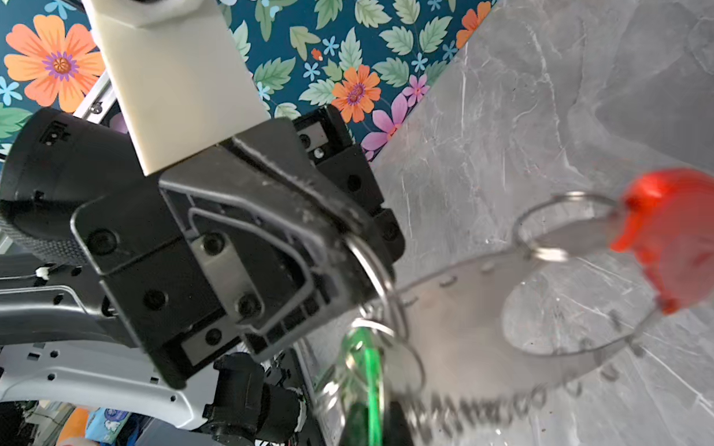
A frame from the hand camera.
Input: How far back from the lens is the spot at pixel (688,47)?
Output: Approx. 39.6 centimeters
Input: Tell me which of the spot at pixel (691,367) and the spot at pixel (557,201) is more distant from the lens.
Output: The spot at pixel (557,201)
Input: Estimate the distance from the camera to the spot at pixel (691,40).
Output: Approx. 39.7 centimeters
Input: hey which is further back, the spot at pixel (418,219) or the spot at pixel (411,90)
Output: The spot at pixel (411,90)
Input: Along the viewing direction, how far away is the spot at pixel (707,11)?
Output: Approx. 39.6 centimeters
